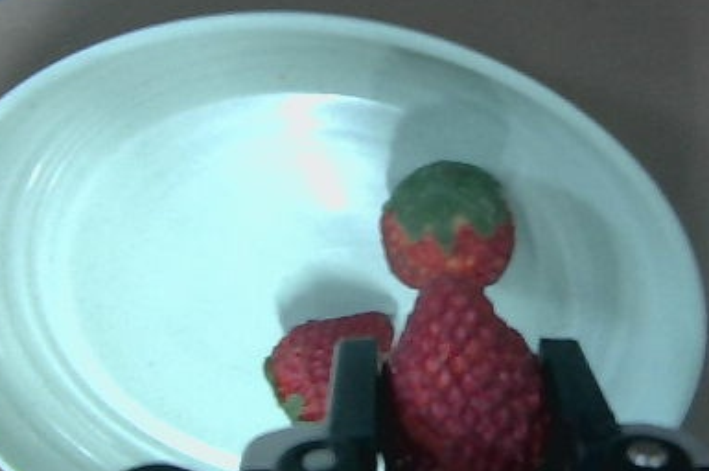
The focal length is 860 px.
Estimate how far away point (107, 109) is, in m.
0.19
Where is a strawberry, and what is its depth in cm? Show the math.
Position in the image: (444, 218)
Endpoints: (380, 227), (510, 220)
Size in the image = √((510 - 380)² + (227 - 220)²) = 130 px
Actual size ≈ 3.0 cm
Depth = focal length × actual size / size in the image = 860 × 3.0 / 130 = 19.8 cm
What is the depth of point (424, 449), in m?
0.14
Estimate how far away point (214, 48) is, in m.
0.18
